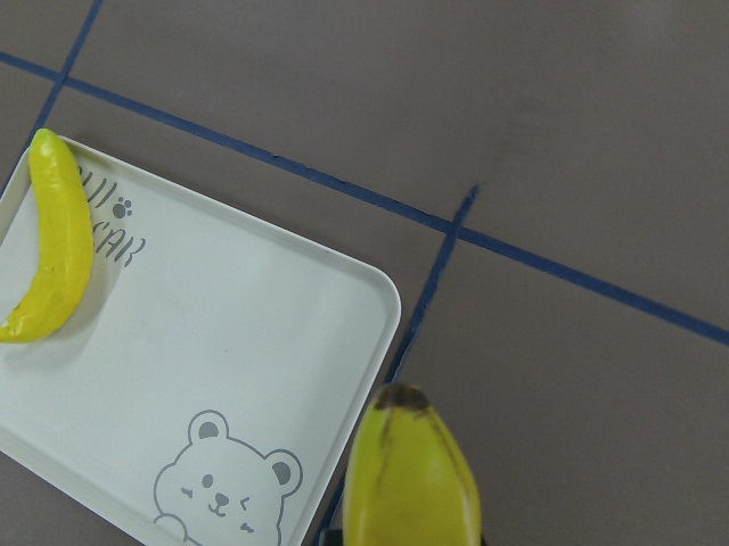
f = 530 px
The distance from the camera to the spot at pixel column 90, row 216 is 473 millimetres.
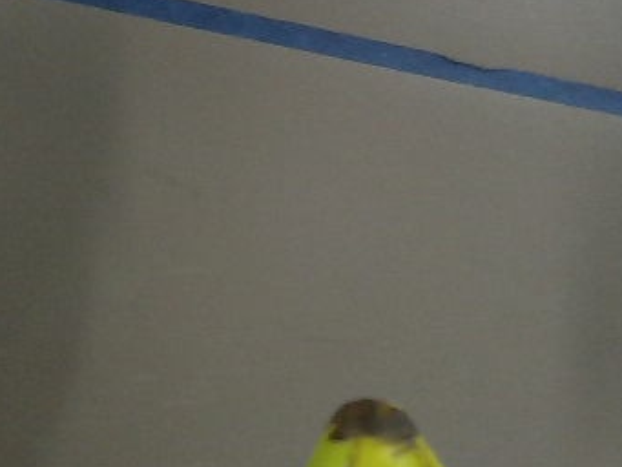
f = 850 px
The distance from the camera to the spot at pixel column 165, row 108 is 320 millimetres.
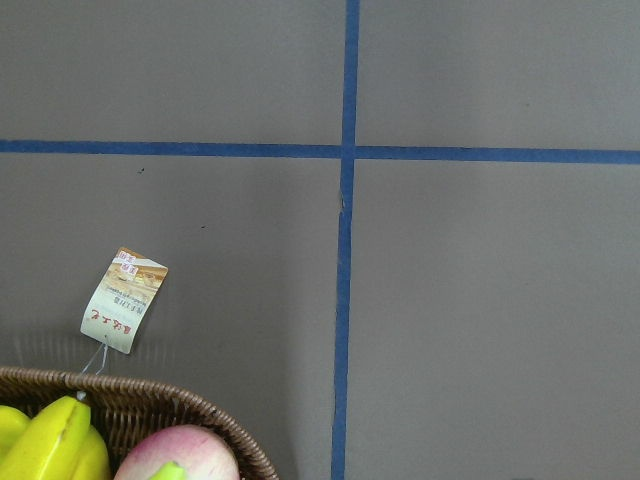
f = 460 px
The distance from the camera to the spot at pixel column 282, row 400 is 349 millimetres.
